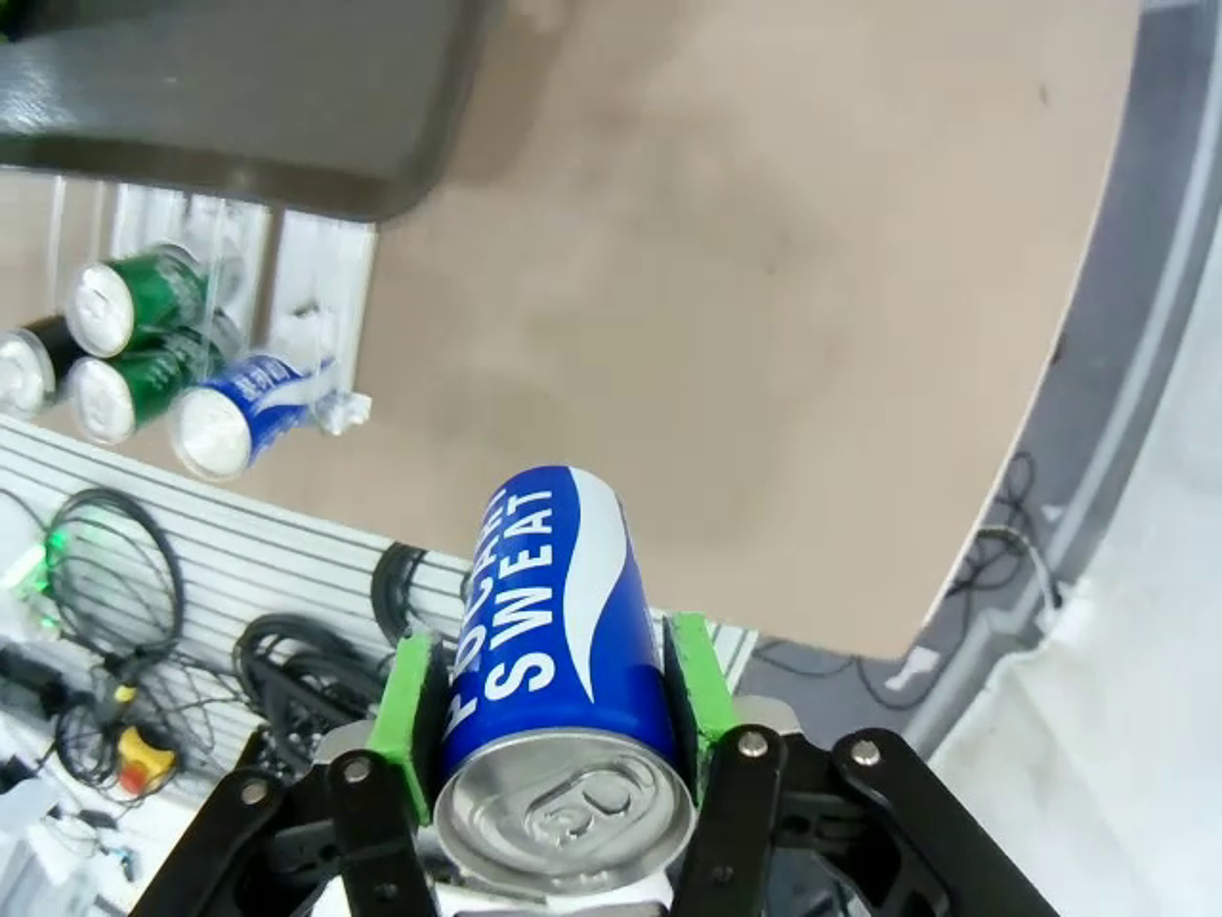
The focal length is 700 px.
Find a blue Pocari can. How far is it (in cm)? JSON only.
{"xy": [566, 801], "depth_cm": 11.1}
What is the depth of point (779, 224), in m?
0.420
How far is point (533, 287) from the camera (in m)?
0.438
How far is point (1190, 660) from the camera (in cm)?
102.0
